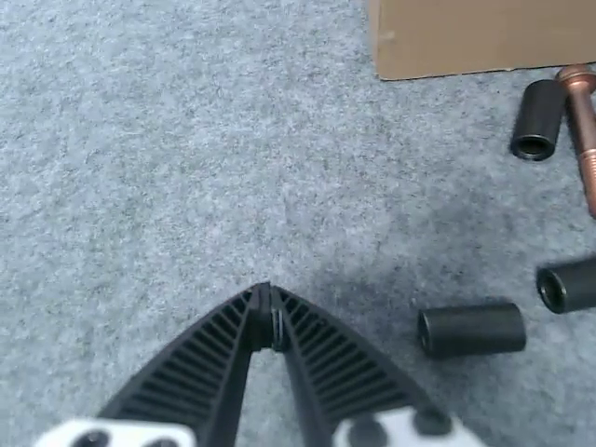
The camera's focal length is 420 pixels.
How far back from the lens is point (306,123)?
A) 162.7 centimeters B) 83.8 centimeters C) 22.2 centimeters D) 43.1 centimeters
C
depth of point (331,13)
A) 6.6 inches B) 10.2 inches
B
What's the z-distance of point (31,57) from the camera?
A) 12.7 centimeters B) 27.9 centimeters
B
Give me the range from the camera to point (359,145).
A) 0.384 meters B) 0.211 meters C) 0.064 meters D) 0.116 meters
B
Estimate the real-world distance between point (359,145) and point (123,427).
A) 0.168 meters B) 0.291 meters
A
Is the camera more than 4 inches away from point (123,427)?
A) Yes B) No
B
